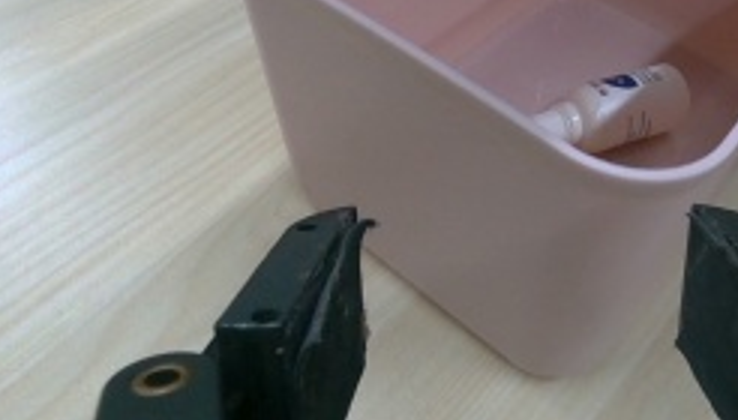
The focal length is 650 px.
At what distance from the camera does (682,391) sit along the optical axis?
227 millimetres

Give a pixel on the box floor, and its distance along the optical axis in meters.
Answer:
[538,43], 0.337 meters

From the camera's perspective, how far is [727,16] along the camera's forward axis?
0.967 feet

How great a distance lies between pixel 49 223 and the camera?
0.290 meters

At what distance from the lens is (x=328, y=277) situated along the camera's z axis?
86 mm

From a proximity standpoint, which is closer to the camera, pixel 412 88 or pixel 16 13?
pixel 412 88

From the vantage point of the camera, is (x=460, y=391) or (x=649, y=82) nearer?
(x=460, y=391)

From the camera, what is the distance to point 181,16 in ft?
1.202

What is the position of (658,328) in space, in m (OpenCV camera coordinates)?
(0.114, 0.047, 0.242)

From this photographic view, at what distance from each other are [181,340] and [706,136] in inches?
9.86

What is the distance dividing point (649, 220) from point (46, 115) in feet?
0.924

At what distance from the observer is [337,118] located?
20.7 centimetres

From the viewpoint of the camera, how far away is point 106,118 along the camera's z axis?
324 millimetres

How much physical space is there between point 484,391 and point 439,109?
118 millimetres

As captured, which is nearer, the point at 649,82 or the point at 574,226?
the point at 574,226

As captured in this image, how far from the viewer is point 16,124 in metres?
0.323

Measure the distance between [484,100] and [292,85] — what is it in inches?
3.40

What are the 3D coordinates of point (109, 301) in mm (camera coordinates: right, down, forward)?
(-97, 35, 266)
